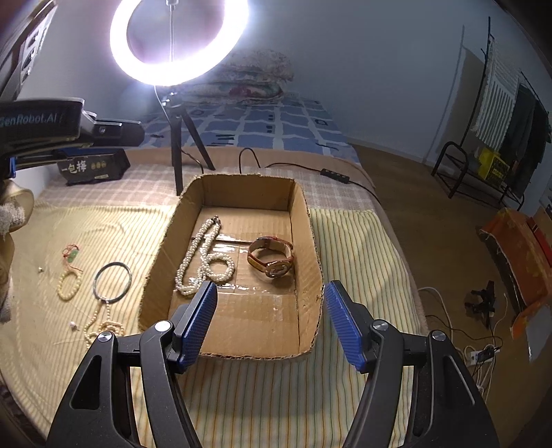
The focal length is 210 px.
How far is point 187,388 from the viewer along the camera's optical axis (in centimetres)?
16.5

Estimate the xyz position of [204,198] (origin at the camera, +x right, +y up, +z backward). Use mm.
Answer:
(-115, 52, -350)

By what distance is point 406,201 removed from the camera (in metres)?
1.070

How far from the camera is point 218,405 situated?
15.8 centimetres

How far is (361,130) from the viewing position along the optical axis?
1496 millimetres

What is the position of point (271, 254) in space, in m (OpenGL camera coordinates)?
(0.000, -0.035, -0.299)

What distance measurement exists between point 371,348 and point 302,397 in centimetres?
16.9

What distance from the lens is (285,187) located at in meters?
0.342

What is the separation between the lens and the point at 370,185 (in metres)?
0.496

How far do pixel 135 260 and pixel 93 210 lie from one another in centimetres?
20.4

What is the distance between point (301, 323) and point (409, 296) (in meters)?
0.182

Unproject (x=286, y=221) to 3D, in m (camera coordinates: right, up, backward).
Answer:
(0.025, 0.013, -0.347)

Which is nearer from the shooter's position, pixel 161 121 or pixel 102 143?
pixel 102 143

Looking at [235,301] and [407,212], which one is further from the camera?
[407,212]

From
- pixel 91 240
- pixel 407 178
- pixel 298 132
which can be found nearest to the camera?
pixel 91 240

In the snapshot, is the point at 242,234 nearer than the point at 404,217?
Yes

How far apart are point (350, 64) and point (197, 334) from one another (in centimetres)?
172.3

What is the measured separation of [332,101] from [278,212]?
4.711 feet

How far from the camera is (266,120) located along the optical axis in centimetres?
80.8

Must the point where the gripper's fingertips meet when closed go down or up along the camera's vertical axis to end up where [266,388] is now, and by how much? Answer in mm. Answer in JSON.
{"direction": "down", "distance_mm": 131}

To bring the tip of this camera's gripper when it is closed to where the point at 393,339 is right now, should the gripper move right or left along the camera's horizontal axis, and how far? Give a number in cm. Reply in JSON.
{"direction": "right", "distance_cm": 4.5}

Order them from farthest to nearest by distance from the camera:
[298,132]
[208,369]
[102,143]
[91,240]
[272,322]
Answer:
[298,132] → [91,240] → [272,322] → [208,369] → [102,143]

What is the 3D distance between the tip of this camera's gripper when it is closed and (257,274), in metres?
0.148

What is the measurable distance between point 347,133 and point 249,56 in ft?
3.449

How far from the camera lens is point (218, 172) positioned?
1.497 ft

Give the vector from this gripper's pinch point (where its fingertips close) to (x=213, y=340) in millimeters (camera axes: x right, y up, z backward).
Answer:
(-65, -86, -75)

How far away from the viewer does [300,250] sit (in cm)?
27.7
